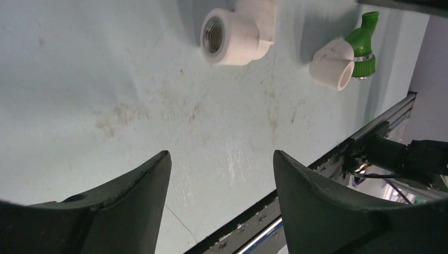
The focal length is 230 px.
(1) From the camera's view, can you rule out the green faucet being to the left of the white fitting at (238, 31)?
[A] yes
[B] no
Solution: [A]
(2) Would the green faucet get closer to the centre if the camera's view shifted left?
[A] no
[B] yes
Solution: [A]
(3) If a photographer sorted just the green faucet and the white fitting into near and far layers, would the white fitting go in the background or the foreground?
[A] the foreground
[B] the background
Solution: [A]
